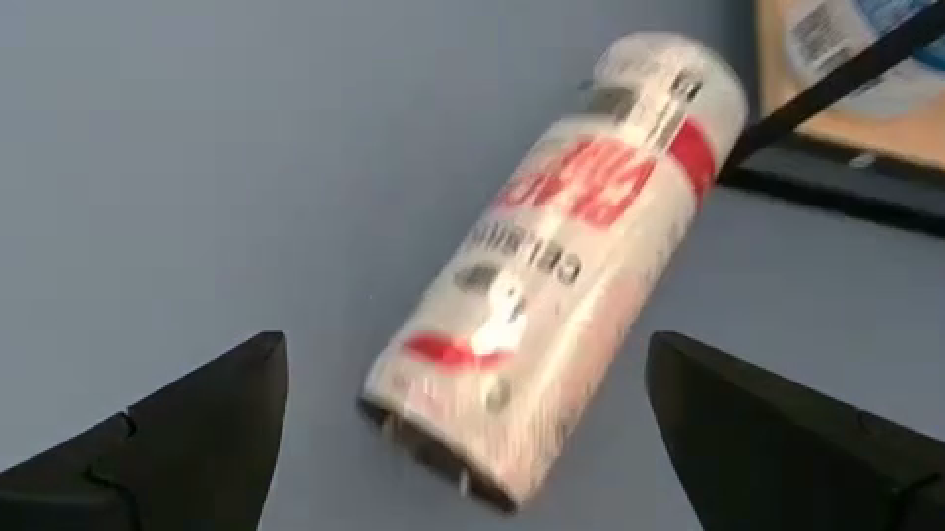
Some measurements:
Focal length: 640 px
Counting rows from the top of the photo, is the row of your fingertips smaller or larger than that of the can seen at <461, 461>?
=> smaller
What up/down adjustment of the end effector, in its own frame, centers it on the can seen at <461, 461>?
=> down: 2.1 in
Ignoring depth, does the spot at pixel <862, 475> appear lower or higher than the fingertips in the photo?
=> lower
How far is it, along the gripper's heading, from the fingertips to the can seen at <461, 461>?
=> 1.6 in
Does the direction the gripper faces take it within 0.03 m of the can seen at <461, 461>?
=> no
